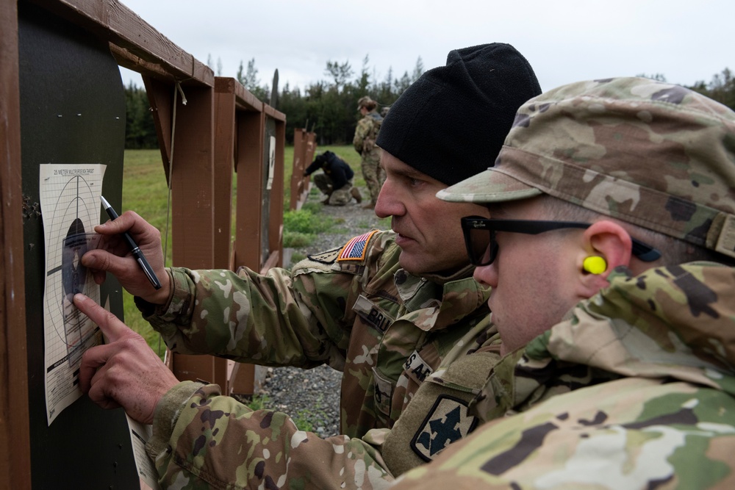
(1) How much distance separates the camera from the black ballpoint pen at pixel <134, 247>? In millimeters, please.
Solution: 862 mm or so.
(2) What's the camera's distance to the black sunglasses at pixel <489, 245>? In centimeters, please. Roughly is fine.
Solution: The black sunglasses at pixel <489, 245> sits about 74 cm away.
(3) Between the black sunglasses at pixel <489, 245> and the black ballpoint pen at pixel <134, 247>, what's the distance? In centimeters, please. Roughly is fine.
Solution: Estimated: 38 cm.
